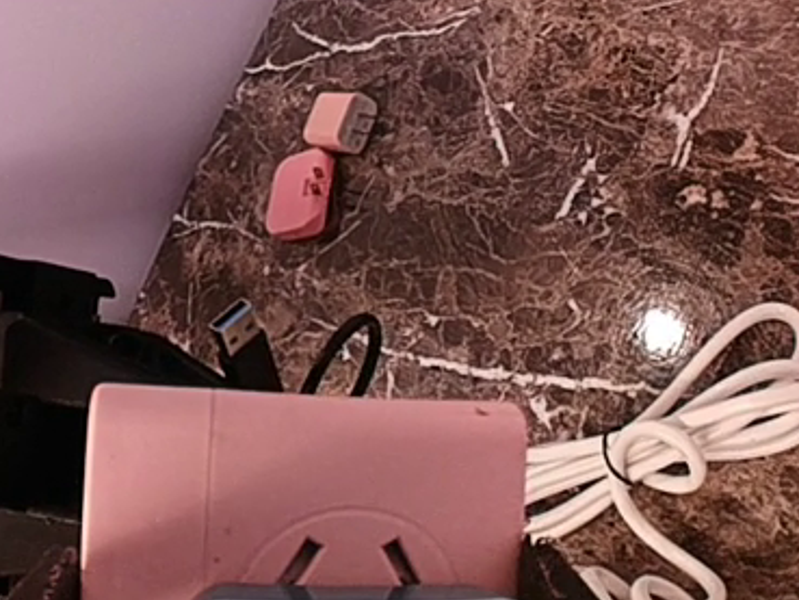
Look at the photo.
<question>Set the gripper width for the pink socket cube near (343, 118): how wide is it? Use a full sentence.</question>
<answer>To fit around the pink socket cube near (343, 118), the fingers should spread 4.7 centimeters.</answer>
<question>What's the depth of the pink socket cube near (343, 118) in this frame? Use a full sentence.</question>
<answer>Seen from the camera, the pink socket cube near (343, 118) lies at a depth of 52.7 centimeters.</answer>
